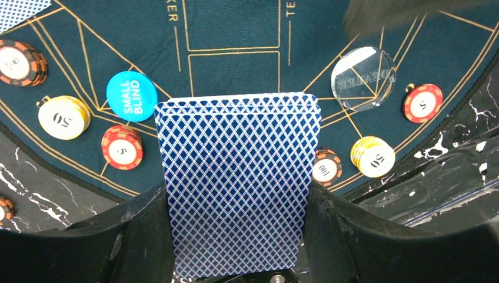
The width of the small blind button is 0.051m.
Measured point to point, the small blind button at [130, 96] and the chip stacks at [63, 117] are 0.066m apart.
